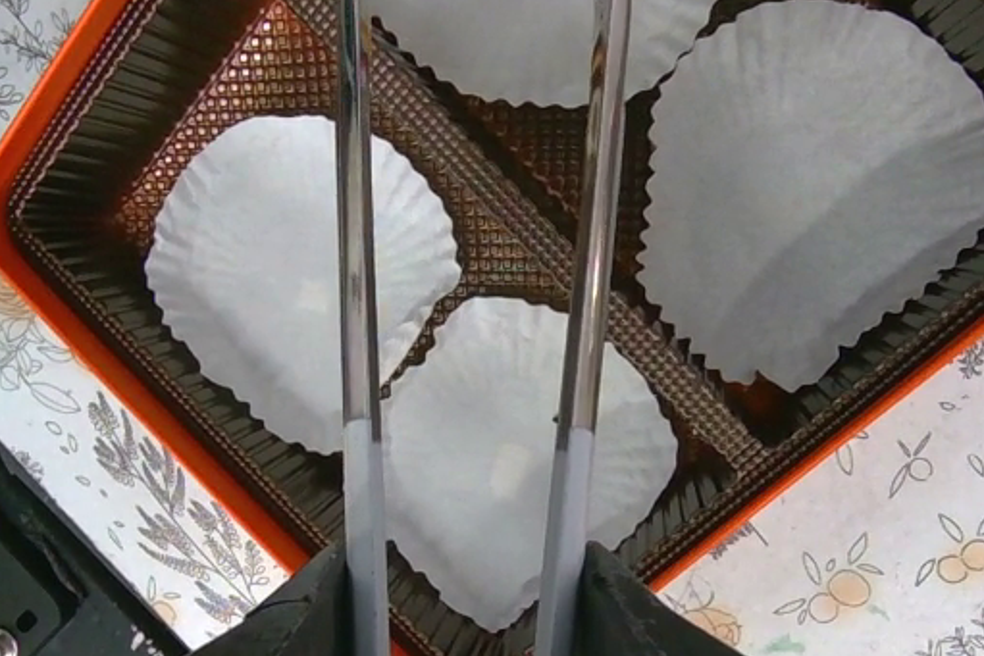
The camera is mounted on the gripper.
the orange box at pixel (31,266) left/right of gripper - left
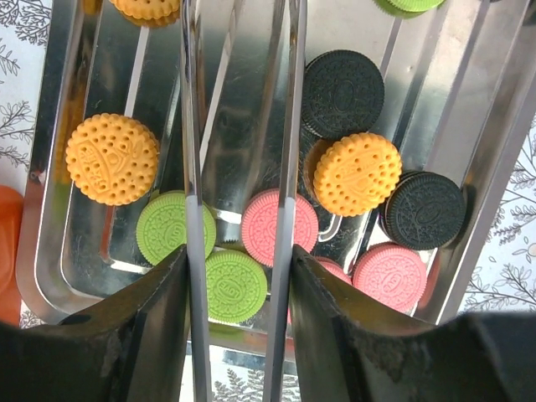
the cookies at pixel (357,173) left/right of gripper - right
